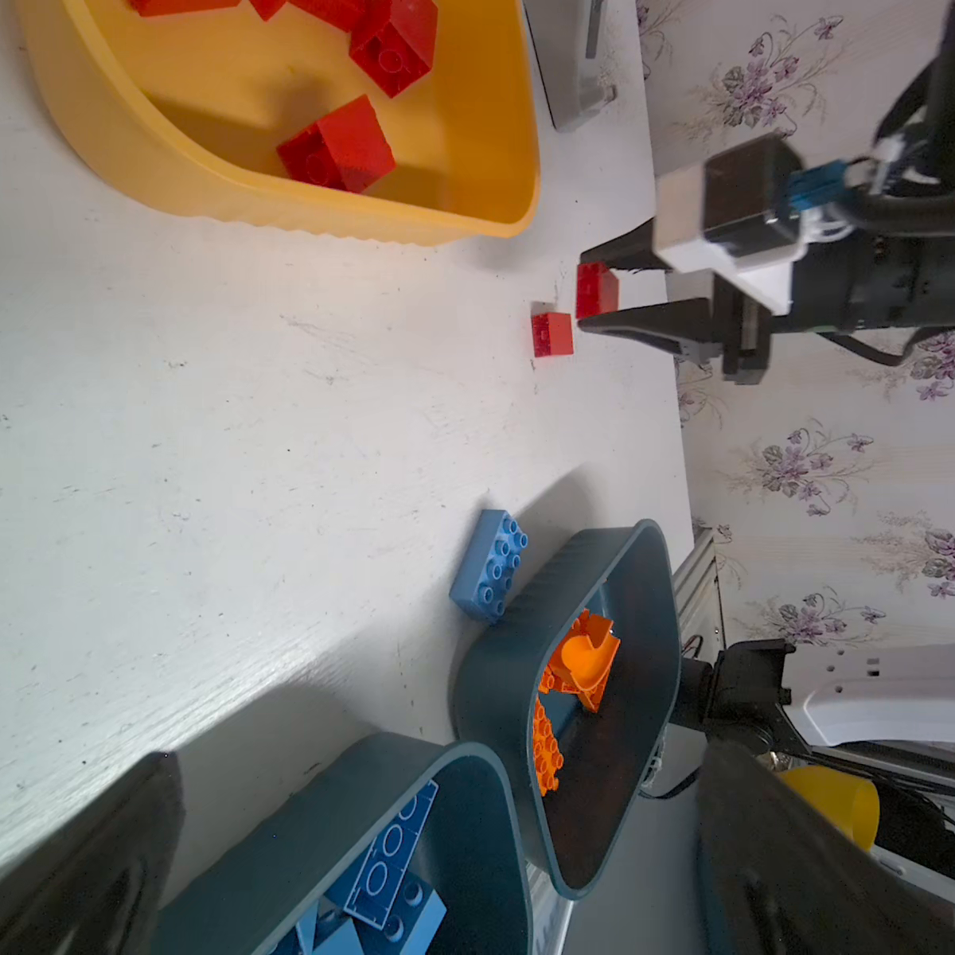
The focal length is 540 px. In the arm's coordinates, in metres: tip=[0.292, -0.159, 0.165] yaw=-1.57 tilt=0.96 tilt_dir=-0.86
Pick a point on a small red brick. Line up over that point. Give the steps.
Small red brick: at (595, 287)
Where the gripper would land: (129, 647)
Offset right in the image: about 0.214 m
Offset up in the image: about 0.173 m
Image right, in the arm's axes = (cos(yaw), sin(yaw)) = (cos(-1.57), sin(-1.57)) = (0.001, -1.000)
Image up, in the arm's axes = (-sin(yaw), cos(yaw)) = (1.000, 0.001)
Move = offset right * image right + offset up * image up = 0.214 * (0.001, -1.000) + 0.173 * (1.000, 0.001) = (0.173, -0.214) m
Target = tip + move = (0.292, -0.159) + (0.173, -0.214) = (0.465, -0.373) m
Length of the move = sqrt(0.173^2 + (-0.214)^2) = 0.275 m
Lined up to begin with (within 0.02 m)? 0.275 >= 0.02, so no
